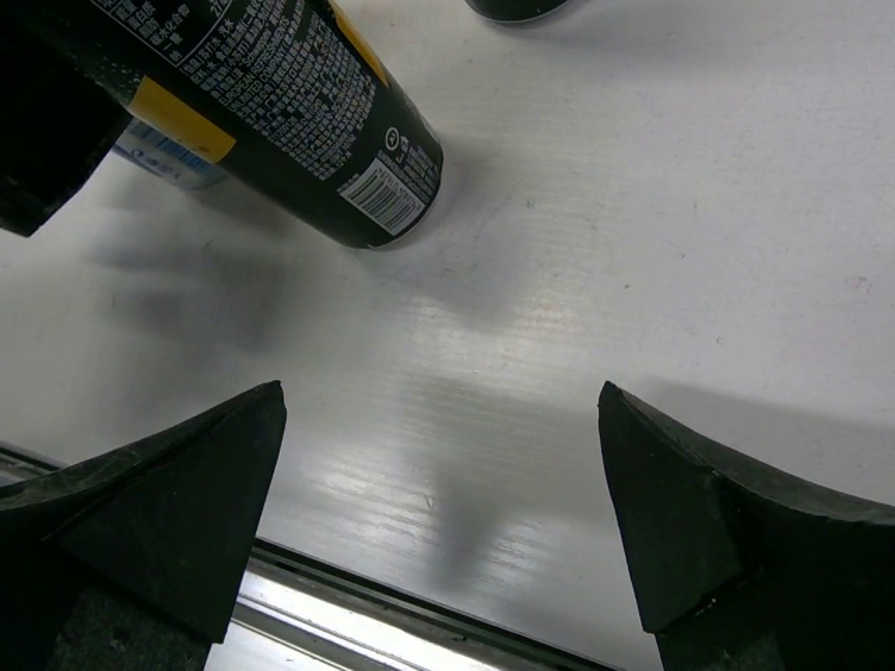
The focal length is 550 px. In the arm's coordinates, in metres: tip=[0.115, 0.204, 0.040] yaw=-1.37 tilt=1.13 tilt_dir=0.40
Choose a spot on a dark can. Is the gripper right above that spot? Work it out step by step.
Dark can: at (271, 90)
Where the gripper would land: (486, 410)
Error right in the image ≈ -0.023 m
Error up in the image ≈ 0.070 m
Image right, in the arm's axes = (cos(yaw), sin(yaw)) = (cos(-1.37), sin(-1.37)) = (0.199, -0.980)
Image up, in the arm's axes = (-sin(yaw), cos(yaw)) = (0.980, 0.199)
Move = error right · image right + error up · image up = -0.023 · (0.199, -0.980) + 0.070 · (0.980, 0.199) = (0.064, 0.036) m
New position = tip + move = (0.115, 0.204) + (0.064, 0.036) = (0.179, 0.240) m
Length of the move = √(0.064² + 0.036²) = 0.073 m
Lined up (within 0.02 m)? 0.073 ≥ 0.02, so no
